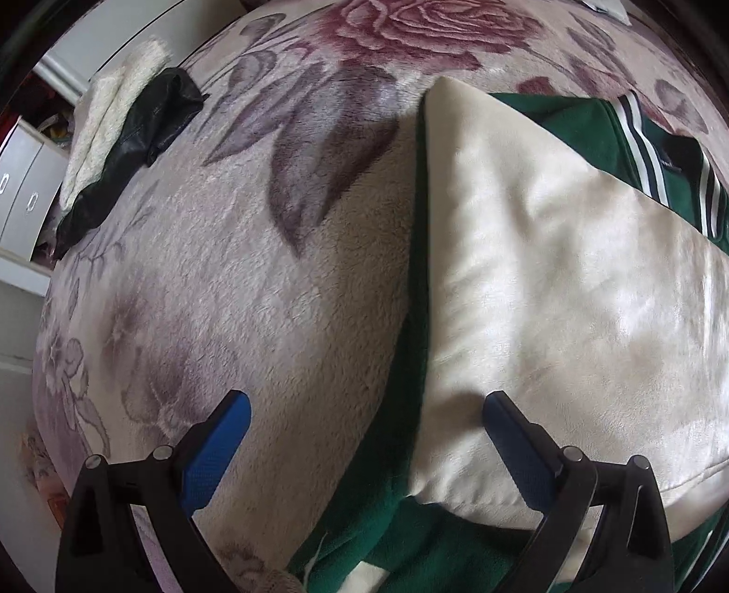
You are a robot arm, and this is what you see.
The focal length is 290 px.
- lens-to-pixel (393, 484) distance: 4.4 inches.
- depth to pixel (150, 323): 8.4 inches.
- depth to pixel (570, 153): 5.3 inches.
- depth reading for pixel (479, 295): 4.8 inches.
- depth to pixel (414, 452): 4.4 inches.
